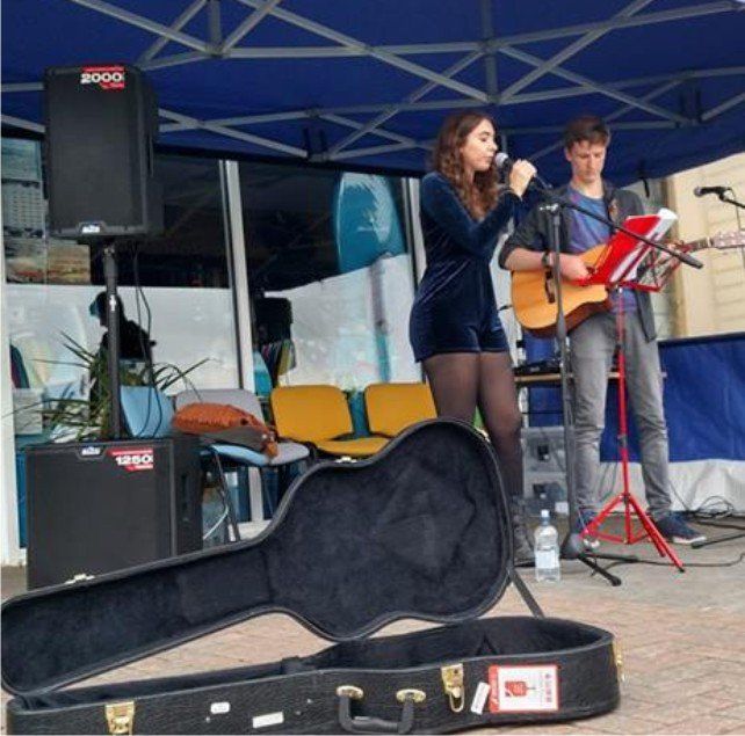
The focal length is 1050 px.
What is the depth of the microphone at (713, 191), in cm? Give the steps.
Edges: (693, 191), (732, 192)
Real span across the view ≈ 16.8 cm
Span in pixels = sqrt((732 - 693)^2 + (192 - 191)^2) = 39 px
Depth = focal length * real span / span in pixels = 1050 * 16.8 / 39 = 452.3 cm
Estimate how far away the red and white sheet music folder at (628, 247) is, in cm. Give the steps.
Edges: (662, 208), (607, 286)
Real span across the view ≈ 36.1 cm
Span in pixels = sqrt((662 - 607)^2 + (286 - 208)^2) = 95 px
Depth = focal length * real span / span in pixels = 1050 * 36.1 / 95 = 399.0 cm
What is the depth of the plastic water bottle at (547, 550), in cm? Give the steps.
Edges: (545, 509), (548, 581)
Real span across the view ≈ 27.6 cm
Span in pixels = sqrt((548 - 545)^2 + (581 - 509)^2) = 72 px
Depth = focal length * real span / span in pixels = 1050 * 27.6 / 72 = 402.5 cm
